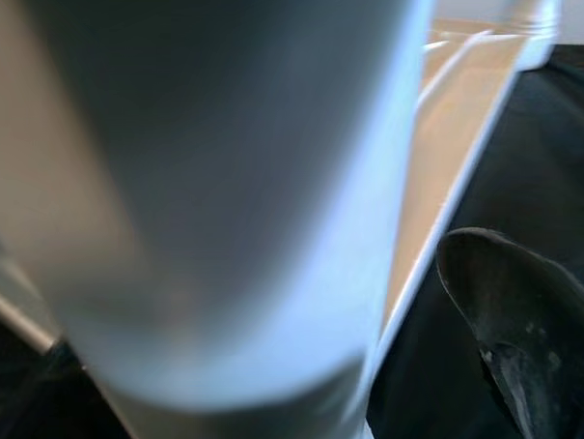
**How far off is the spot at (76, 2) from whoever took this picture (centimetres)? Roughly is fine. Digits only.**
5

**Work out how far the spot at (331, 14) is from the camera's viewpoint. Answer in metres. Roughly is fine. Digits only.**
0.07

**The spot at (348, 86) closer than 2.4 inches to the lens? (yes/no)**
no

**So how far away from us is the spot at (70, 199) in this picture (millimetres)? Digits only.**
57

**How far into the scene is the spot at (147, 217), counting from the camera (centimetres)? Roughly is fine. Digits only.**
6

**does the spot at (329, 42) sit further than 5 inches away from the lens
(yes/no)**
no

